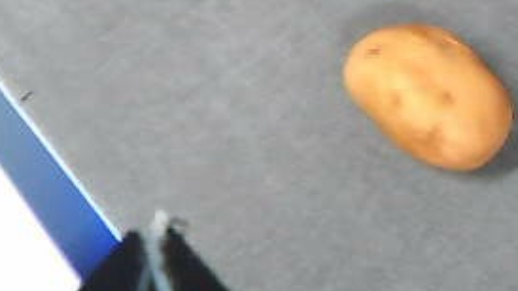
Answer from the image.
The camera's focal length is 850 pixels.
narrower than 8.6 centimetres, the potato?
yep
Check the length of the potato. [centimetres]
8.7 centimetres
